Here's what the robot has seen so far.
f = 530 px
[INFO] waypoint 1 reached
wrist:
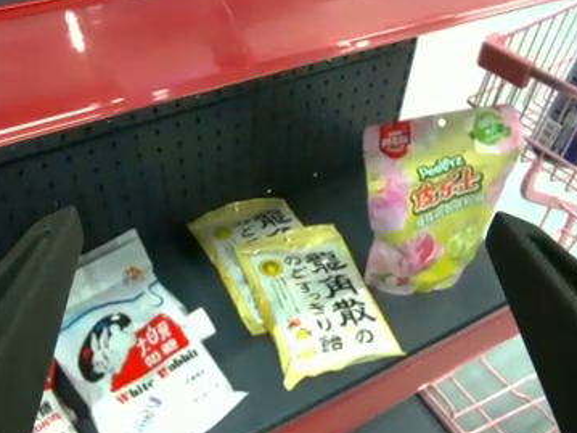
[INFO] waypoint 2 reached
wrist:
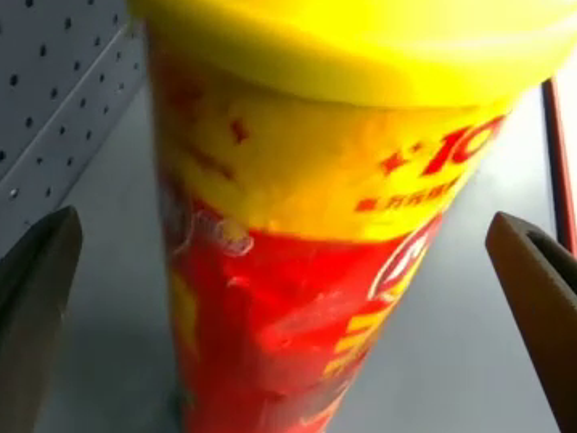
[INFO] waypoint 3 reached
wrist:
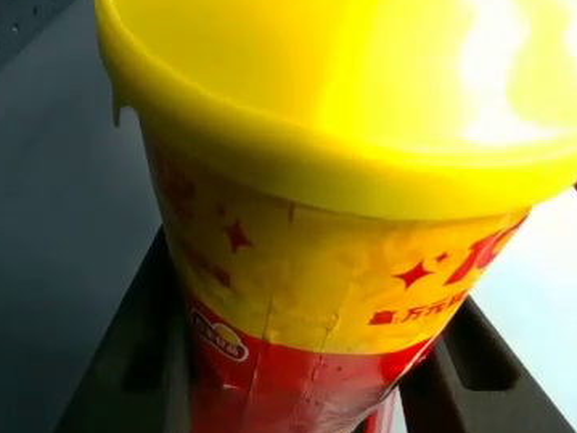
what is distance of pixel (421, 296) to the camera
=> Around 6.7 cm.
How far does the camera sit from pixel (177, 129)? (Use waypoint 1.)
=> Around 59.4 cm.
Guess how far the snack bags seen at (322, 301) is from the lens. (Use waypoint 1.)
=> Around 57.2 cm.
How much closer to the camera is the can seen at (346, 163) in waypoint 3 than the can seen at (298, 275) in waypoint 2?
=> 4.5 cm.
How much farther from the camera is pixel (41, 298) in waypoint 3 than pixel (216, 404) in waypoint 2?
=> 10.9 cm.
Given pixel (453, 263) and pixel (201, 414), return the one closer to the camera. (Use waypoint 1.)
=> Pixel (201, 414).
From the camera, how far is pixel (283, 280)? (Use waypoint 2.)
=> Around 9.6 cm.
